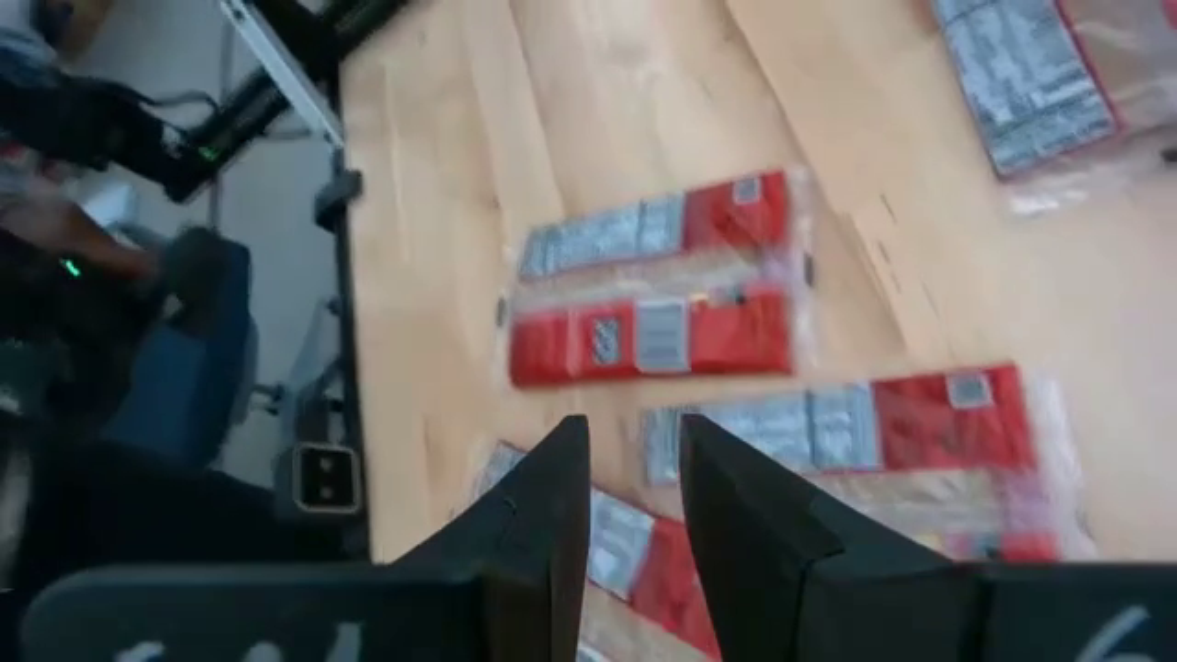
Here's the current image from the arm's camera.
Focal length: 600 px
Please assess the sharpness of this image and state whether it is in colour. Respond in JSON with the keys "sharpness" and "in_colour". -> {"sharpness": "blurry", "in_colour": true}
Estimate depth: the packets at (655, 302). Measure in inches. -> It's about 12.0 inches away.
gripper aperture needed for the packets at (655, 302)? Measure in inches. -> I'd estimate 3.8 inches.
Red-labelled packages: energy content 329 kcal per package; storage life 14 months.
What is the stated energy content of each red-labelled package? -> 329 kcal
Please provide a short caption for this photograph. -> Gripper above packets on a wooden table
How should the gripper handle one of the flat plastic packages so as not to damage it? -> Grip it gently by its edges
